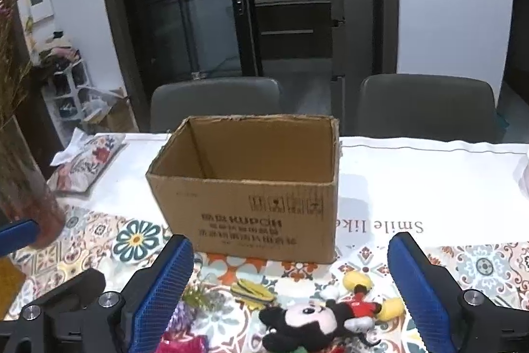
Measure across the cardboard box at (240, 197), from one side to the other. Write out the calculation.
Real span: about 20.4 cm
Edge pixels: (238, 256), (244, 115)
Apparent span = sqrt((244 - 238)^2 + (256 - 115)^2) = 141 px
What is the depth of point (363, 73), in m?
1.616
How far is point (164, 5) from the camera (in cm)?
142.6
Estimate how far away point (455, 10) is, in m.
1.097
